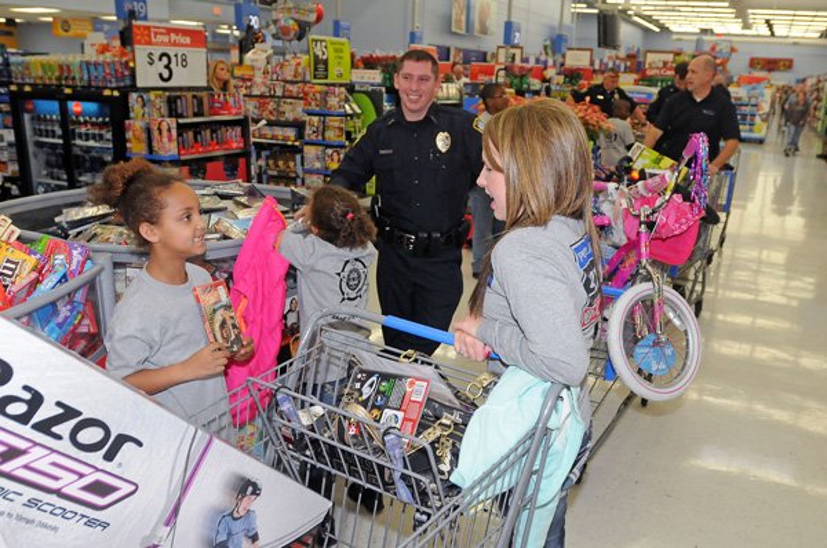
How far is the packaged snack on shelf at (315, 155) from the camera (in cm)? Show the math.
Edge pixels: (314, 145), (314, 169)
True span ~ 32.1 cm
Apparent span = 169 - 145 = 24 px
Focal length ~ 680 px
Depth = focal length * true span / apparent span = 680 * 32.1 / 24 = 909.5 cm
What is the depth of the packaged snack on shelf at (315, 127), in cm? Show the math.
Edge pixels: (314, 115), (314, 140)
True span ~ 33.1 cm
Apparent span = 140 - 115 = 25 px
Depth = focal length * true span / apparent span = 680 * 33.1 / 25 = 900.3 cm
